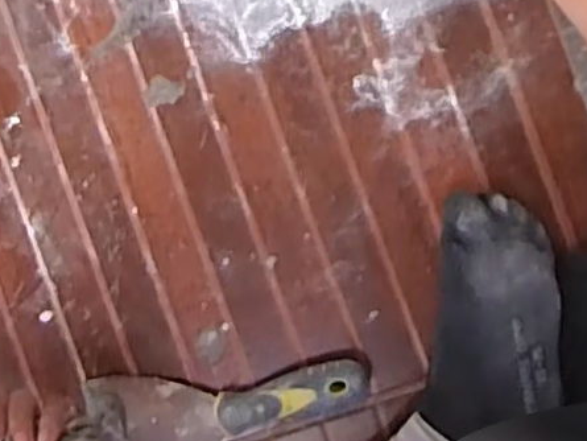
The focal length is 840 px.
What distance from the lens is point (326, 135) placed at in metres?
0.59

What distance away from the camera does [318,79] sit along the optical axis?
0.59 meters

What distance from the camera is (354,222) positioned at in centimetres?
58.9

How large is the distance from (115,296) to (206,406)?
0.342 feet

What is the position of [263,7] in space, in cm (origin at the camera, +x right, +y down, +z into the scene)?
(-2.2, -15.0, 59.5)

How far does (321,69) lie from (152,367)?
246 mm

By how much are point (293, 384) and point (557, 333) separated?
175 mm

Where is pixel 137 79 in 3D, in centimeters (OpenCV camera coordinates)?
(-11.2, -10.1, 60.5)

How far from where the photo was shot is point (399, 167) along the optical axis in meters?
0.58

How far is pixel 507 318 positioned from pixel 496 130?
0.13 meters

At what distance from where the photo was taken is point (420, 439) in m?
0.54

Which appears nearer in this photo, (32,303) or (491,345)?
(491,345)

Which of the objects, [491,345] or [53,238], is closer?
[491,345]

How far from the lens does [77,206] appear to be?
2.008ft

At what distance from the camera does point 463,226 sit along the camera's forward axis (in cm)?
52.9

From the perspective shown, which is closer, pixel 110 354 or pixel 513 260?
pixel 513 260

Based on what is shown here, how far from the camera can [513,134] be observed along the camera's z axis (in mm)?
576

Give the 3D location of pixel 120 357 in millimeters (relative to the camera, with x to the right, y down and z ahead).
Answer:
(-127, 100, 611)

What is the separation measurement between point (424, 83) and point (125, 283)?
0.26 meters

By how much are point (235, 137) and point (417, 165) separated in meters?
0.13

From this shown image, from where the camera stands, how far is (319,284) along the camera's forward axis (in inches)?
23.32
